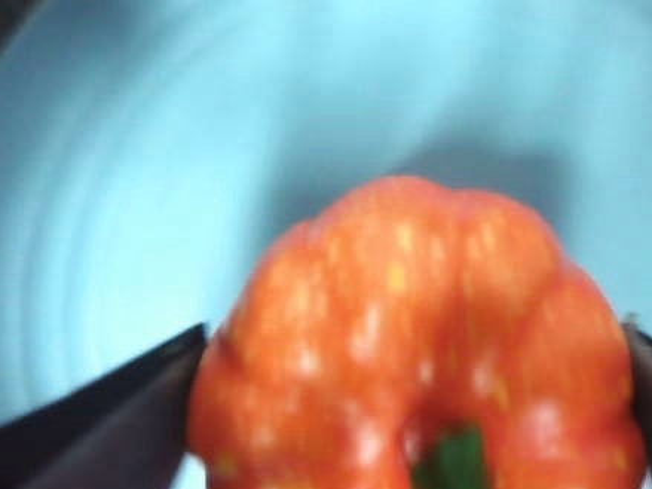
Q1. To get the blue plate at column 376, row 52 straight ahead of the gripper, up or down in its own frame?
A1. up

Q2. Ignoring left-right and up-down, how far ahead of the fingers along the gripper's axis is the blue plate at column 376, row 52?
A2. approximately 0.045 m

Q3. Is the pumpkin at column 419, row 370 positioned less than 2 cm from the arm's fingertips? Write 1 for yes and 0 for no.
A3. 0

